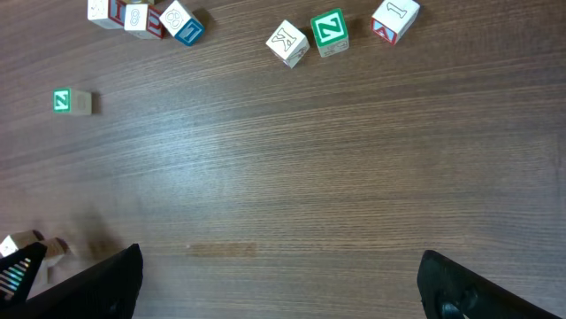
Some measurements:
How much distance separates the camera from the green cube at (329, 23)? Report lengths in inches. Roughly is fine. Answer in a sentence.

Looking through the camera, the green cube at (329, 23) is about 11 inches away.

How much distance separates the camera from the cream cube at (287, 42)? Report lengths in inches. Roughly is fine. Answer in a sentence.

Looking through the camera, the cream cube at (287, 42) is about 11 inches away.

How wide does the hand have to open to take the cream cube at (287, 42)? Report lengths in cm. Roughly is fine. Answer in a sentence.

A grasp on the cream cube at (287, 42) requires a jaw opening of about 4 centimeters.

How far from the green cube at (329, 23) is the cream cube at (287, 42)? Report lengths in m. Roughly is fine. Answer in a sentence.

The direct distance between the cream cube at (287, 42) and the green cube at (329, 23) works out to 0.04 meters.

